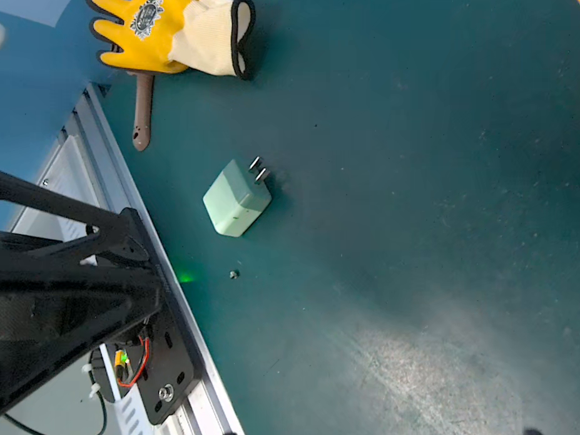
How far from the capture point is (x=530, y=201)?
220 mm

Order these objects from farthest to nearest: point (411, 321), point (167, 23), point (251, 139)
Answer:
point (167, 23)
point (251, 139)
point (411, 321)

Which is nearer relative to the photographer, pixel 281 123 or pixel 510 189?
pixel 510 189

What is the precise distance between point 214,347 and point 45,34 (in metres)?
0.407

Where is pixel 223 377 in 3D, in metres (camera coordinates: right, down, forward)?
(-0.050, 0.120, 0.353)

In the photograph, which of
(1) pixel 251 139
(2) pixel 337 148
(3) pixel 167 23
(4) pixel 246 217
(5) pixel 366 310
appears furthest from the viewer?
(3) pixel 167 23

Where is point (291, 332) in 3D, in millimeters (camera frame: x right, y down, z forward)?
(4, 80, 316)

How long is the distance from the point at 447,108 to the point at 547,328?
142mm

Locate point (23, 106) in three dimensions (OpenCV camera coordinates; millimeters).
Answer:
(-317, -126, 593)

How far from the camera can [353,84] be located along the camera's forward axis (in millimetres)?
322

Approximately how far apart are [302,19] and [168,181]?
0.199 metres

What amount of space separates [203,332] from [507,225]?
264mm

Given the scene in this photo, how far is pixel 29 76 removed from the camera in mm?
574

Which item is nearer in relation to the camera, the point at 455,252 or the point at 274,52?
the point at 455,252

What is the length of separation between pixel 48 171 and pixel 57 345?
523 millimetres

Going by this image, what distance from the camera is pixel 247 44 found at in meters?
0.417

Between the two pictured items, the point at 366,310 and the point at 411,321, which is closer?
the point at 411,321

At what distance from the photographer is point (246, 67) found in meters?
0.400

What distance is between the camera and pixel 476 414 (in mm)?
219

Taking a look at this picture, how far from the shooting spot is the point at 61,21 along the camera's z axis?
1.793ft

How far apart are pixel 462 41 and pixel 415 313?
170 mm

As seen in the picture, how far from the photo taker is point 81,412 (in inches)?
18.66

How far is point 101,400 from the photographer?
1.486ft
